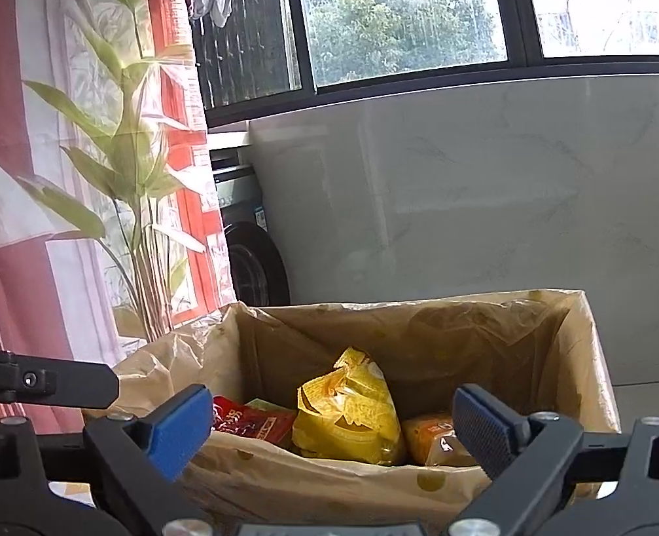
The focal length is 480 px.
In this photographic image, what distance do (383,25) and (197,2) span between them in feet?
2.123

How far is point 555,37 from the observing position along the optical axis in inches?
51.84

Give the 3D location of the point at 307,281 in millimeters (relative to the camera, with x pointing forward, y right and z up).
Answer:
(1638, -72, -45)

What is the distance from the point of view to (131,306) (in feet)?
2.385

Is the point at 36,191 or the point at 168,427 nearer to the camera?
the point at 168,427

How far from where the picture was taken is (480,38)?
1.399 meters

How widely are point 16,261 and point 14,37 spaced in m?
0.310

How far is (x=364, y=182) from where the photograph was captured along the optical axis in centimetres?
149.4

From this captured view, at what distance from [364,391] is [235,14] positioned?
5.655ft

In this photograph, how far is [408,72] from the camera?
149.9 cm

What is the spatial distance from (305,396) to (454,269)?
121.5 centimetres

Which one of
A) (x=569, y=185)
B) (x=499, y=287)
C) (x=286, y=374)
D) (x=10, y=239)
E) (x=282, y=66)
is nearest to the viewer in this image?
(x=286, y=374)

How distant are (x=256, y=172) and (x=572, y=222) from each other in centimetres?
101.5

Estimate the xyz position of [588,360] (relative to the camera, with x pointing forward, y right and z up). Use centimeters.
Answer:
(23.3, 13.9, -4.9)

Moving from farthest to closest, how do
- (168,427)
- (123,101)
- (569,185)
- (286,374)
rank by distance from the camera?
(569,185), (123,101), (286,374), (168,427)

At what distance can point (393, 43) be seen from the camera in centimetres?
148.7

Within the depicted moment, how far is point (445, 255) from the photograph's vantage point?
57.81 inches

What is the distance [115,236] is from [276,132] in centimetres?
95.5

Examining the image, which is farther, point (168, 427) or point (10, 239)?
point (10, 239)

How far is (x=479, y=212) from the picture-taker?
55.26 inches

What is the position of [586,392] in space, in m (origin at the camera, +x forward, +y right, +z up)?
(0.211, 0.126, -0.061)

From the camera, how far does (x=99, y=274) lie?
0.671 metres

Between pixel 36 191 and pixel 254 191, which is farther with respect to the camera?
pixel 254 191
